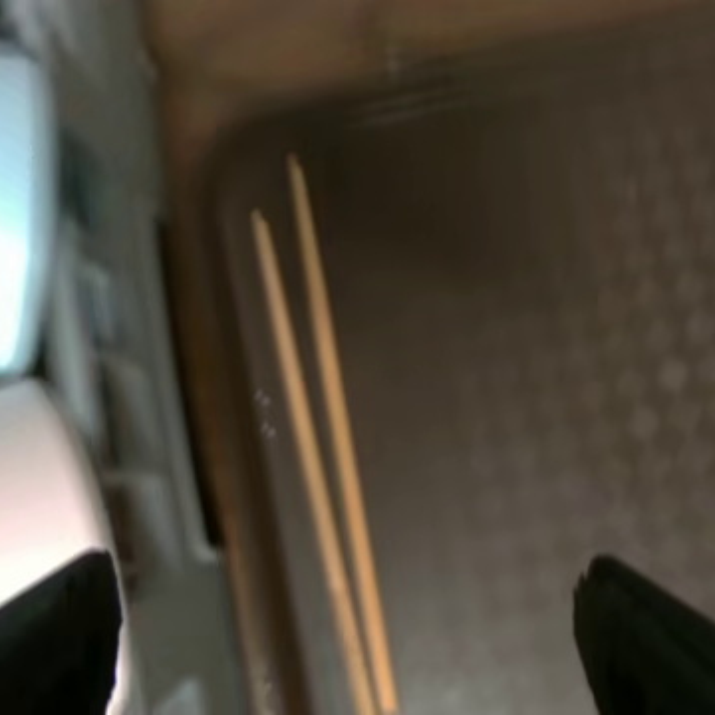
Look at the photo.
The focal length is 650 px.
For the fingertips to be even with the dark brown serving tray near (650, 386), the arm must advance 17.1 centimeters.
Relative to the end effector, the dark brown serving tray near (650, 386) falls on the right.
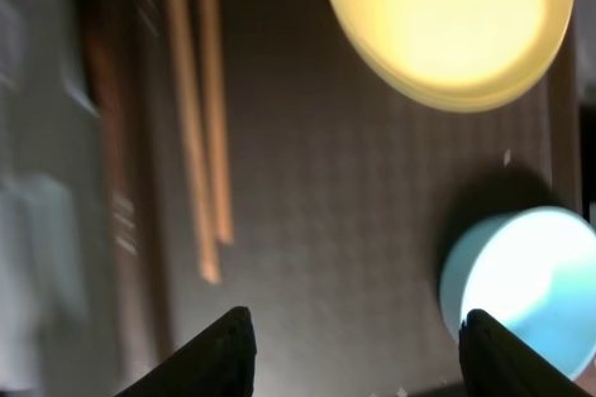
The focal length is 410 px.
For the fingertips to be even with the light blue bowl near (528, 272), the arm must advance 17.5 centimeters.
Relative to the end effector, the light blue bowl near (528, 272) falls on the right.
